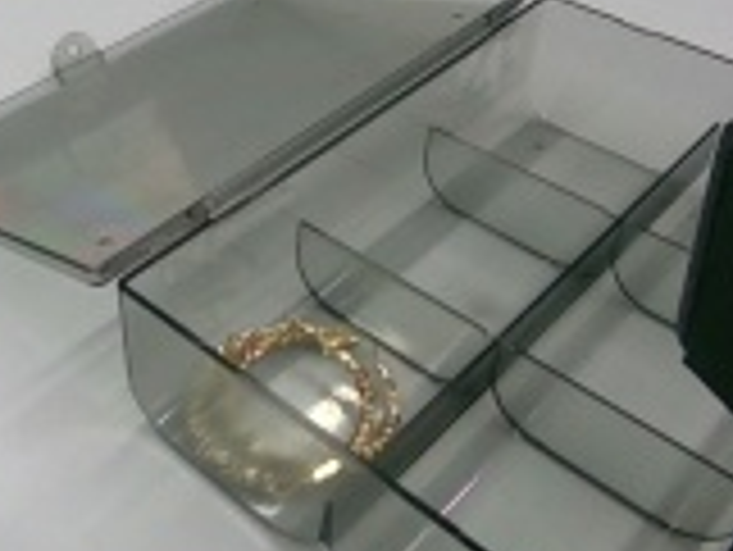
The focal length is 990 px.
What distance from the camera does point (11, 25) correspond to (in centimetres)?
37.2

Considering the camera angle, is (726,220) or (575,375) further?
(575,375)

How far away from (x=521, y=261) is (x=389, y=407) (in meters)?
0.071

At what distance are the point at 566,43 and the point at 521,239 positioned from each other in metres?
0.070

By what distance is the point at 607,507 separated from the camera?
0.240m

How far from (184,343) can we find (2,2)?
9.68 inches

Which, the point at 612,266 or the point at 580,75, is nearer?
the point at 612,266

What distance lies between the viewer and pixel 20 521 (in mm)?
218

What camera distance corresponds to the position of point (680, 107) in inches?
12.45

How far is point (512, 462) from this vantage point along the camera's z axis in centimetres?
24.6

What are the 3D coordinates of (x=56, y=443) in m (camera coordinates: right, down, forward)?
(-0.075, 0.041, 0.234)

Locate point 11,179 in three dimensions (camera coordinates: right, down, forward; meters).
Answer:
(-0.110, -0.030, 0.293)

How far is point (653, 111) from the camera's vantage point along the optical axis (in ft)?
1.058

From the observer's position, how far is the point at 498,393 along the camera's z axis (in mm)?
249

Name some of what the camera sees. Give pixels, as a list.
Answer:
- bracelet (311, 371)

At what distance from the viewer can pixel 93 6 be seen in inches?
15.23

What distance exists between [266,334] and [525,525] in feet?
0.256

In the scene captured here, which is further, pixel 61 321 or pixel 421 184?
pixel 421 184
